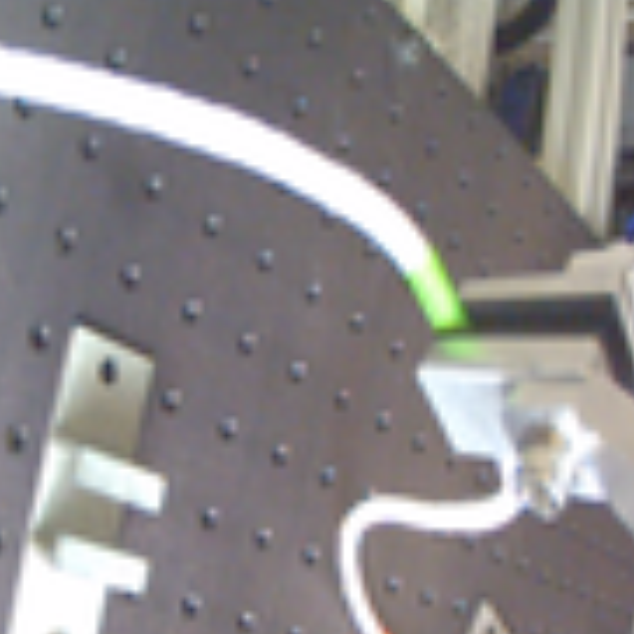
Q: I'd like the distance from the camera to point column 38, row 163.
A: 218 mm
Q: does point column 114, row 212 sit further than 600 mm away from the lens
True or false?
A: false
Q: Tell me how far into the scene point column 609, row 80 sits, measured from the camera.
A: 517 mm
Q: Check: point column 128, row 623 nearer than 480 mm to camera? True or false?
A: true
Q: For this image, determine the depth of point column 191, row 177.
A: 255 mm
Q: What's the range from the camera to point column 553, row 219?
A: 409 mm
